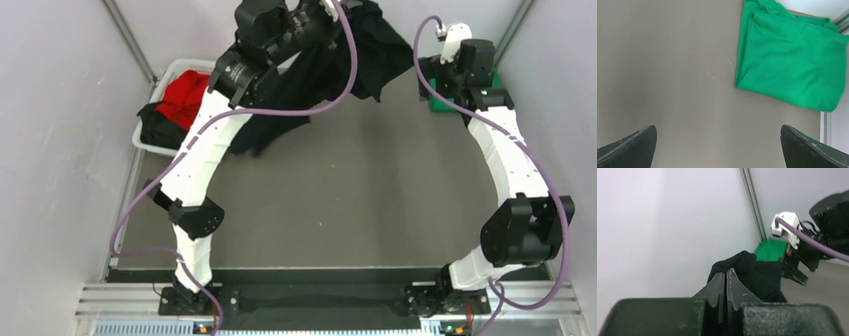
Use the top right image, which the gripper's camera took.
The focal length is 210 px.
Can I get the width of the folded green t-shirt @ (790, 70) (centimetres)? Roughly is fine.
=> 23 cm
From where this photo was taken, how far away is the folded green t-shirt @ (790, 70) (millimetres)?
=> 419 mm
